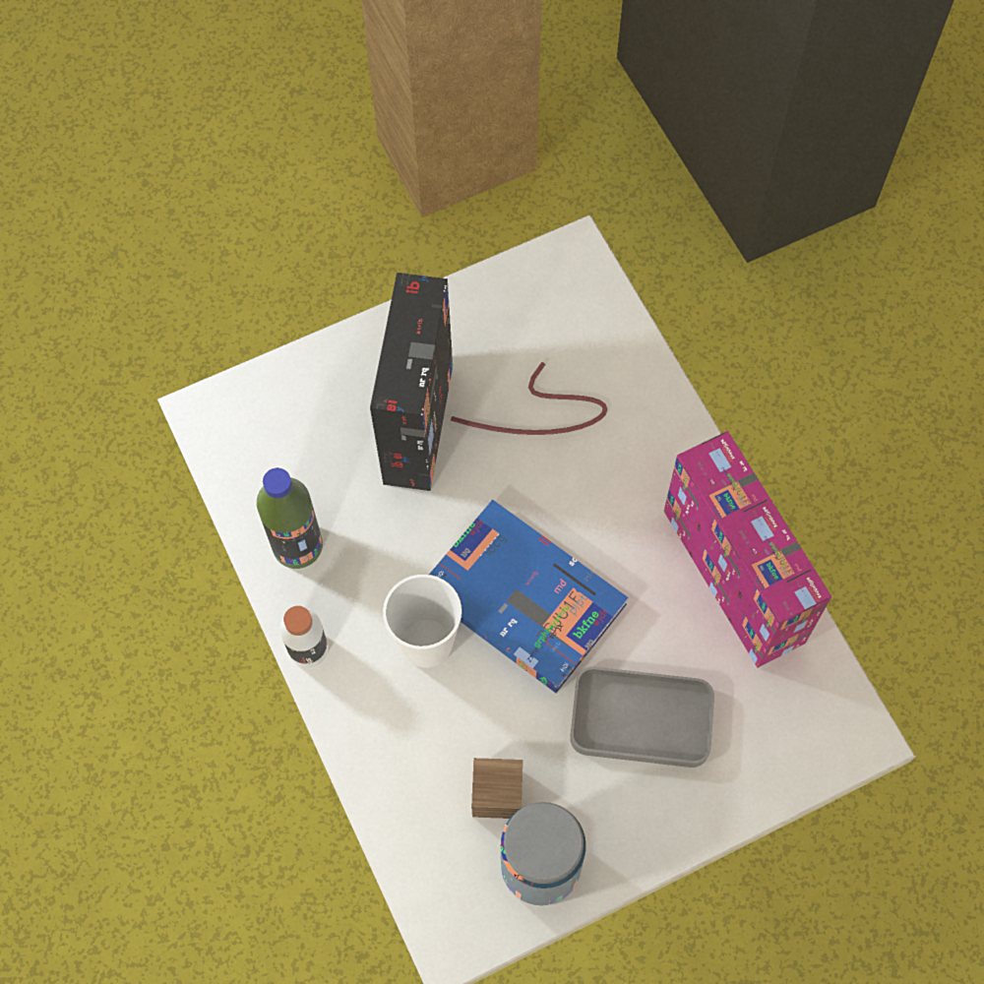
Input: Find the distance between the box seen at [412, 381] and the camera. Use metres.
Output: 1.75
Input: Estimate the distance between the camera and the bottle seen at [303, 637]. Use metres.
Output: 1.77
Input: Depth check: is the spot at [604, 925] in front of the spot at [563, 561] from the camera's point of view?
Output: no
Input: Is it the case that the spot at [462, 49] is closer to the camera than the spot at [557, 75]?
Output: yes
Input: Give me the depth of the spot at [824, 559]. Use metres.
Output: 2.87
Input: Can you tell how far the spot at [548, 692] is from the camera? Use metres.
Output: 1.83
